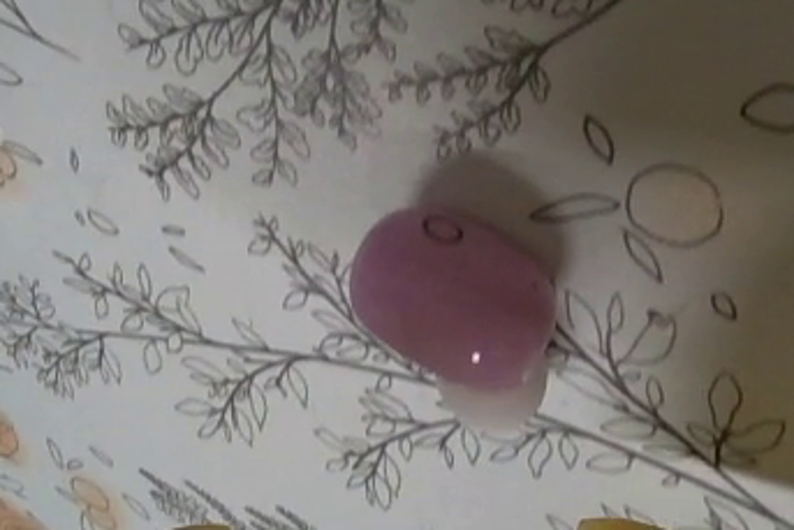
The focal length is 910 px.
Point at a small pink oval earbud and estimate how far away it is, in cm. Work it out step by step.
Position in the image: (450, 295)
Edge pixels: (362, 240), (545, 350)
Size in the image = √((545 - 362)² + (350 - 240)²) = 214 px
Actual size ≈ 2.2 cm
Distance = focal length · actual size / size in the image = 910 · 2.2 / 214 = 9.4 cm
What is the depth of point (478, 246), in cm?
9.3
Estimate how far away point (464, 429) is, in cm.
11.4
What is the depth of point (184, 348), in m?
0.132
